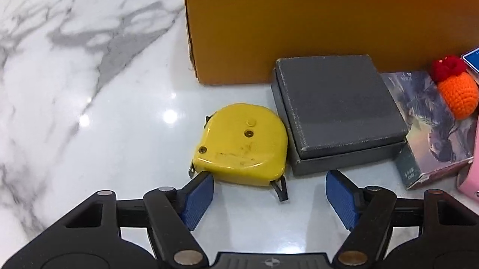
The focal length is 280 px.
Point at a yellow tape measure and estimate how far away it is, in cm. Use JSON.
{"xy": [241, 144], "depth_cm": 15.6}
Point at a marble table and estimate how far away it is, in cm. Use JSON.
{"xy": [63, 46], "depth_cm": 20.9}
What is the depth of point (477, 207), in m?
0.162
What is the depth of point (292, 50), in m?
0.187
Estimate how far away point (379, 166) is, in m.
0.180
